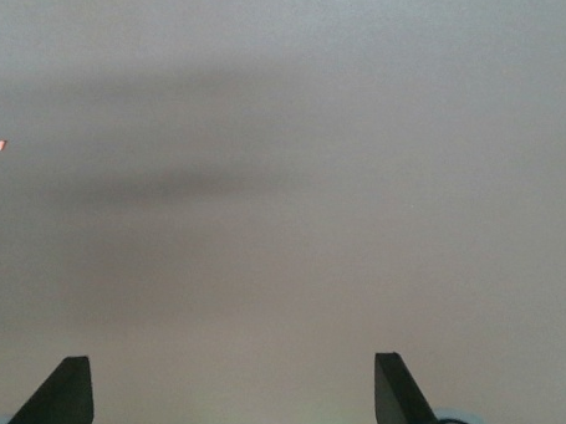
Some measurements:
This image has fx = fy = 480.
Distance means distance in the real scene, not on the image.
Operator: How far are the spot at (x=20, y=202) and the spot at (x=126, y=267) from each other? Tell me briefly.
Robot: Around 0.146 meters, point to point.
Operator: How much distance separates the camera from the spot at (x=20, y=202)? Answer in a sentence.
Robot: The camera is 0.554 meters from the spot at (x=20, y=202).
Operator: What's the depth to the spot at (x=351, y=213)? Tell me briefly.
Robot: Close to 0.566 meters.
